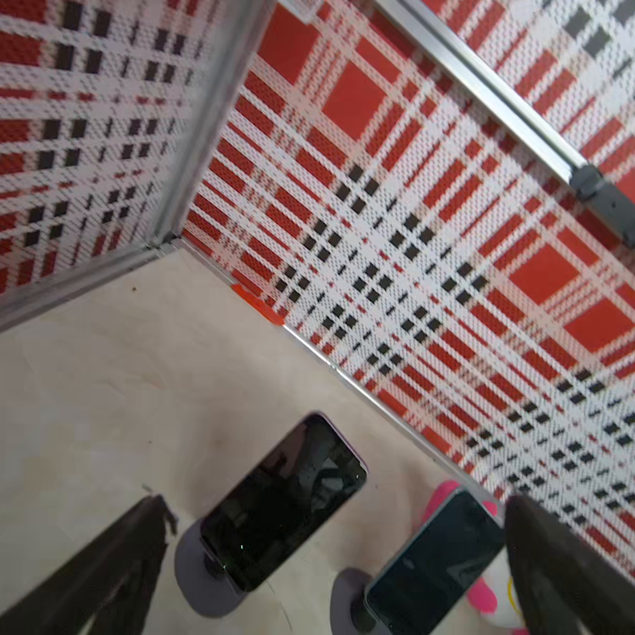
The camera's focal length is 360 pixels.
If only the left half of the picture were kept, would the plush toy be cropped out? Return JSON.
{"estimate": "yes"}
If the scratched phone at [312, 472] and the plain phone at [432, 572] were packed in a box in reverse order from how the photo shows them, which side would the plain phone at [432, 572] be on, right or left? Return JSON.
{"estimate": "left"}
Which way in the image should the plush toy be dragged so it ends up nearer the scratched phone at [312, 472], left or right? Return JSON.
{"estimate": "left"}
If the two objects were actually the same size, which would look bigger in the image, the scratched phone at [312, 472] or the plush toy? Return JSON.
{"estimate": "the scratched phone"}
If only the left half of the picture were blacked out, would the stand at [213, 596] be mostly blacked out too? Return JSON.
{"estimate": "yes"}
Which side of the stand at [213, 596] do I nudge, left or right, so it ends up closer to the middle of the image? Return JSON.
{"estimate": "left"}
